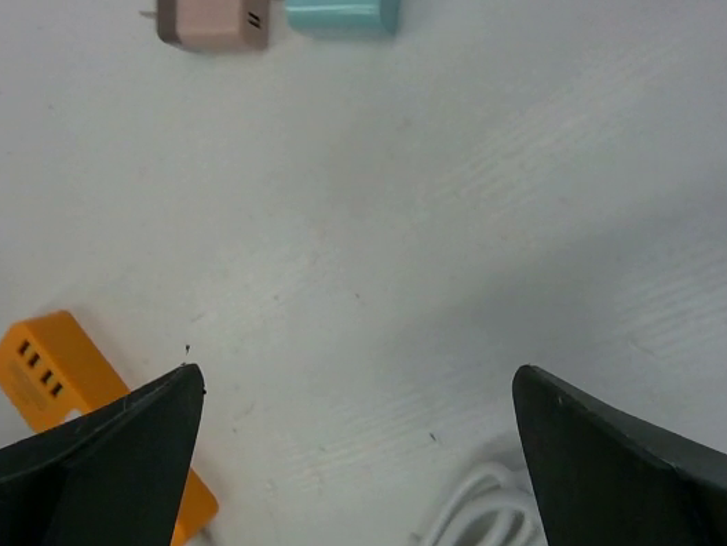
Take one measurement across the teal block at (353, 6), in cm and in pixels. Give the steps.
Actual size ≈ 4.7 cm
Edge pixels: (285, 6), (399, 6)
Apparent size = 399 − 285 = 114 px
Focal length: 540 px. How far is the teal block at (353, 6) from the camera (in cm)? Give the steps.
Depth = focal length × actual size / apparent size = 540 × 4.7 / 114 = 22.3 cm
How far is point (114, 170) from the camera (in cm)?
30.2
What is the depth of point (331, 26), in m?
0.222
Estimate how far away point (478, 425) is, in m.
0.255
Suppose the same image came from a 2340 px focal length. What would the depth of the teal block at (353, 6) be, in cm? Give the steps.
Depth = focal length × actual size / apparent size = 2340 × 4.7 / 114 = 96.5 cm
